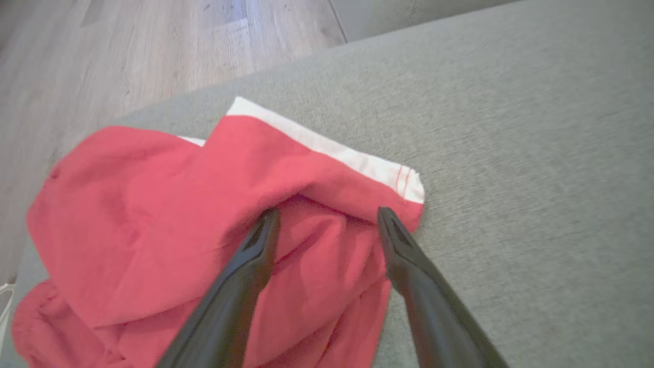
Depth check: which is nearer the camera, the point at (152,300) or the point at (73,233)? the point at (152,300)
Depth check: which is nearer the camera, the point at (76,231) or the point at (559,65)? the point at (76,231)
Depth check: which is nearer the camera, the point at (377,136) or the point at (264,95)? the point at (377,136)
